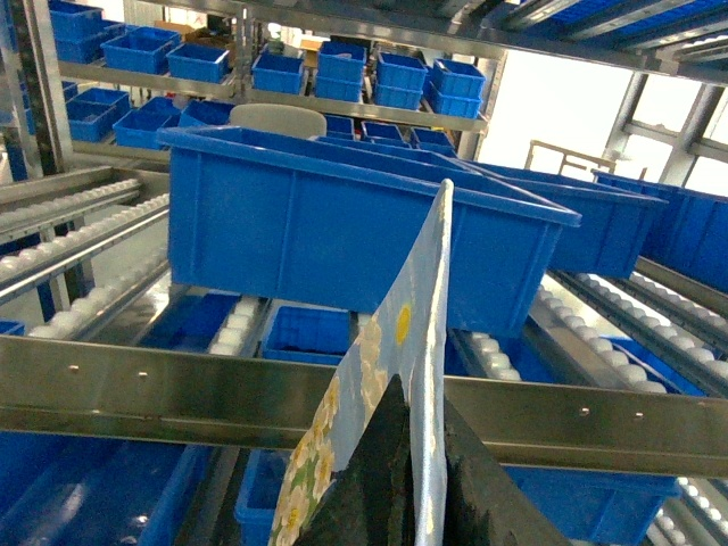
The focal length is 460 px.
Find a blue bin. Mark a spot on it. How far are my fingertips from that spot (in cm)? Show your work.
Where the fingertips would meet: at (413, 386), depth: about 10.1 cm
Blue bin: at (291, 249), depth: about 53.1 cm
Forward = object depth - fingertip depth = 53.1 - 10.1 = 43.0 cm
Right of the fingertips: about -10.3 cm
Down from the fingertips: about -6.2 cm
Distance = sqrt(forward^2 + right^2 + down^2) = sqrt(43.0^2 + (-10.3)^2 + (-6.2)^2) = 44.6 cm
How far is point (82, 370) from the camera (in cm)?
39.6
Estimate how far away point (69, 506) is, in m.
0.873
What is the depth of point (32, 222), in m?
0.846
